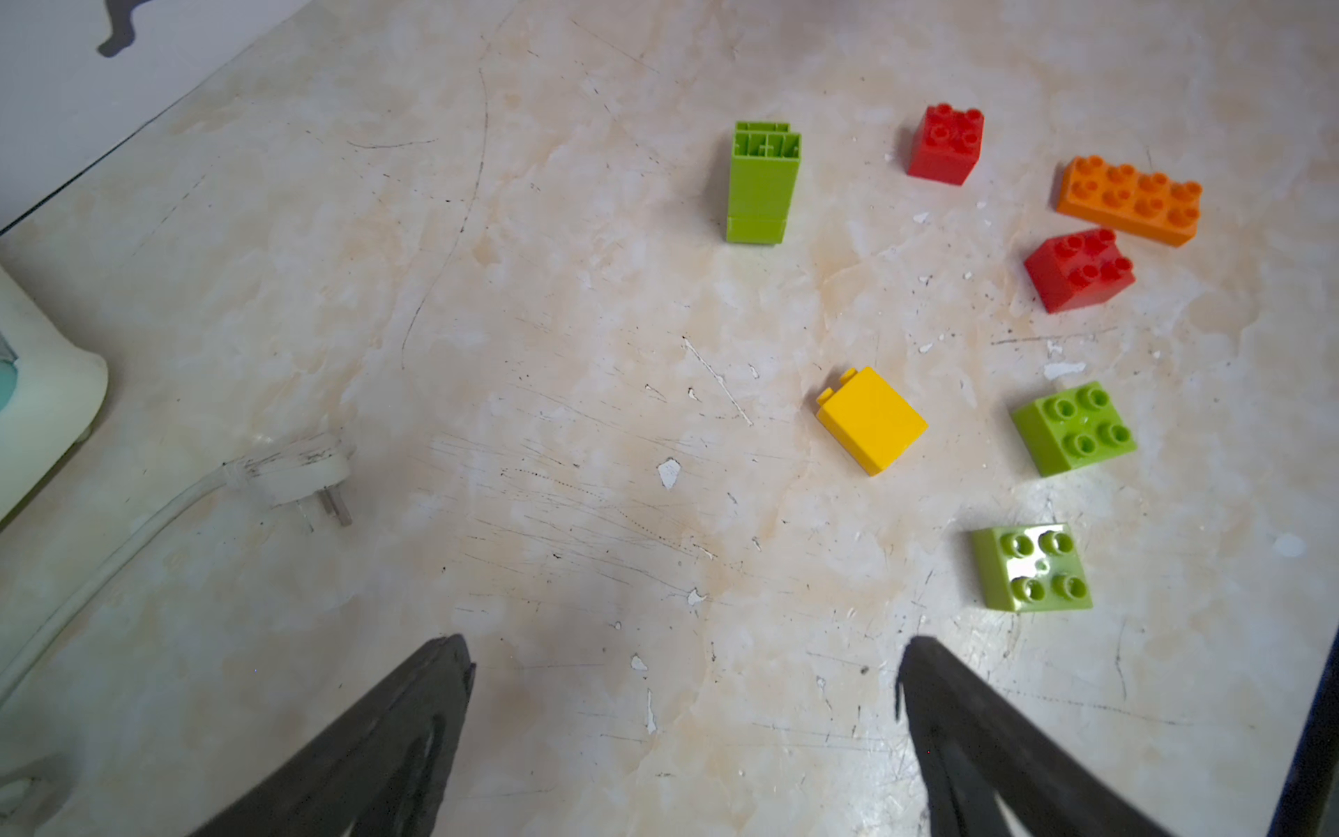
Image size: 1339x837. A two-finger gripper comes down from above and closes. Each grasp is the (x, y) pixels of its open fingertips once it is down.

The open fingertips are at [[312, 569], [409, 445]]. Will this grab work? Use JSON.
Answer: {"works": false, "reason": "slips"}

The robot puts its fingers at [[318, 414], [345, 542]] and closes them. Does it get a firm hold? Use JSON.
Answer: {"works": true}

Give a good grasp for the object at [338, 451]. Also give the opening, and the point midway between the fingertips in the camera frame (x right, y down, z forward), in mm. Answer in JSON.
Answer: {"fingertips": [[322, 428], [343, 524]], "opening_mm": 50, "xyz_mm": [-170, 34, 232]}

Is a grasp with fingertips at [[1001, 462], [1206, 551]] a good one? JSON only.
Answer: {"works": false, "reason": "slips"}

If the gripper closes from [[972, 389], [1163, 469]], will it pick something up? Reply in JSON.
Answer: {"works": true}

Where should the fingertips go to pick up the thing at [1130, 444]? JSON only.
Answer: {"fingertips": [[1011, 364], [1120, 506]]}

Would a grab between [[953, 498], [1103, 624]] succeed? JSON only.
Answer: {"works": true}

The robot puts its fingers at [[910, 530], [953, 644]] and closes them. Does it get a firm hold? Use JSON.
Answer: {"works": false, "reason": "misses"}

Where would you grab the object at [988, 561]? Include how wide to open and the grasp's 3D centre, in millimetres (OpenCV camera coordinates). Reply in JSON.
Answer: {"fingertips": [[941, 570], [1096, 559]], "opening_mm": 66, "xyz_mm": [150, 67, 204]}

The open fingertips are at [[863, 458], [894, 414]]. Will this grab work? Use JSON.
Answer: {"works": false, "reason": "too_narrow"}

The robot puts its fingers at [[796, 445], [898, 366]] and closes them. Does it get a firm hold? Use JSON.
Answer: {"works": true}

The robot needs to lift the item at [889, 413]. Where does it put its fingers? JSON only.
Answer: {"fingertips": [[824, 458], [901, 386]]}

